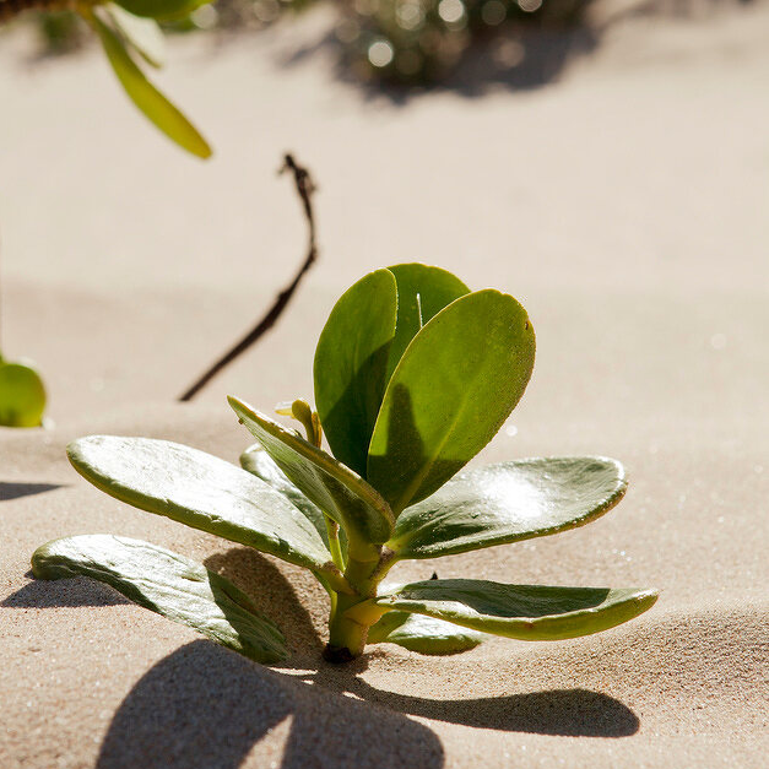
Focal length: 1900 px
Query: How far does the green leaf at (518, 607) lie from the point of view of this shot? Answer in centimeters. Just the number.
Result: 53.2
